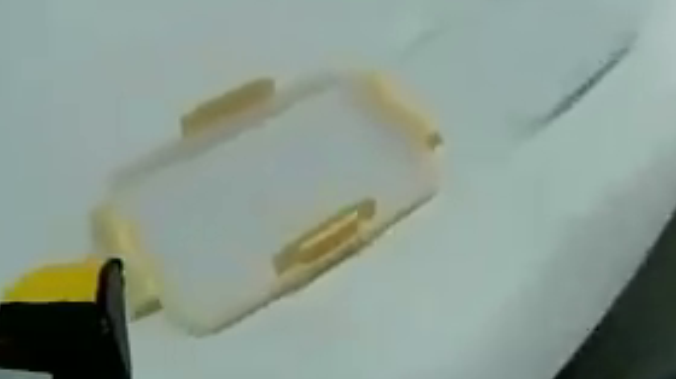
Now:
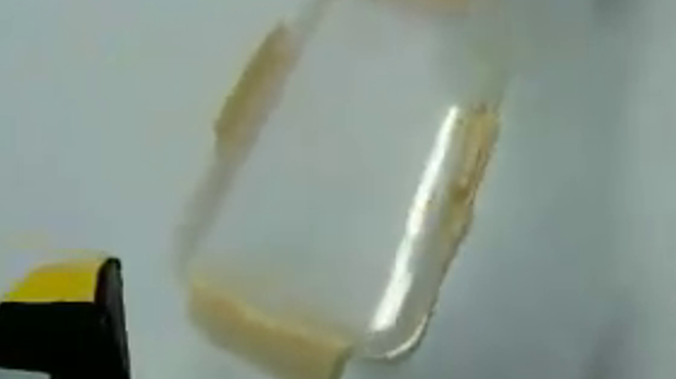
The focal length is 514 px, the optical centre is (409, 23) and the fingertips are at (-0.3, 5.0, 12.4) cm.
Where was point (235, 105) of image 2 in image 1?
[206, 113]
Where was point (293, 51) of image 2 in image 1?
[275, 105]
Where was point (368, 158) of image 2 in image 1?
[268, 201]
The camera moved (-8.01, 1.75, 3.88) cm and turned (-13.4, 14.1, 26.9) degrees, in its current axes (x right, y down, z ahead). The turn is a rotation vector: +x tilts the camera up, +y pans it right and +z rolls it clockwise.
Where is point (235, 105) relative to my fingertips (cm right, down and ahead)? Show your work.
Match in image 1: (206, 113)
Lens distortion: large, but it mostly cancels out here
With the camera's turn undone = (206, 113) rotated by (13.4, -14.1, -26.9) degrees = (100, 120)
Parallax in x = 100 - 235 = -135 px
Pixels from centre = 100 - 409 = -309 px
Depth = (focal length · move right - pixels from centre · move ahead) / parallax = (514 · (-8.01) - (-309) · 3.88) / (-135) = (-4117.14 - (-1198.92)) / (-135) = -2918.22 / (-135) = 21.6 cm
Right of the camera ≈ -7.7 cm
Down from the camera ≈ 3.6 cm
From the fingertips = (right, down, depth) - fingertips = (-7.7, 3.6, 21.6) - (-0.3, 5.0, 12.4) = (-7.4, -1.4, 9.2) cm
Would the fingertips close on that exact spot? no
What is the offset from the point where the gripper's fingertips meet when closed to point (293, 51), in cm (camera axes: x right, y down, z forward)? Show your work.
Match in image 1: (275, 105)
Lens distortion: small
With the camera's turn undone = (275, 105) rotated by (13.4, -14.1, -26.9) degrees = (166, 76)
Parallax in x = 166 - 293 = -127 px
Pixels from centre = 166 - 409 = -243 px
Depth = (focal length · move right - pixels from centre · move ahead) / parallax = (514 · (-8.01) - (-243) · 3.88) / (-127) = (-4117.14 - (-942.84)) / (-127) = -3174.3 / (-127) = 25.0 cm
Right of the camera = (x - centre x) · depth / focal length = (293 - 409) · 25.0 / 514 = -5.6 cm
Down from the camera = (y - centre y) · depth / focal length = (51 - 23) · 25.0 / 514 = 1.4 cm
From the fingertips = (right, down, depth) - fingertips = (-5.6, 1.4, 25.0) - (-0.3, 5.0, 12.4) = (-5.3, -3.6, 12.6) cm
Would the fingertips close on that exact spot? no
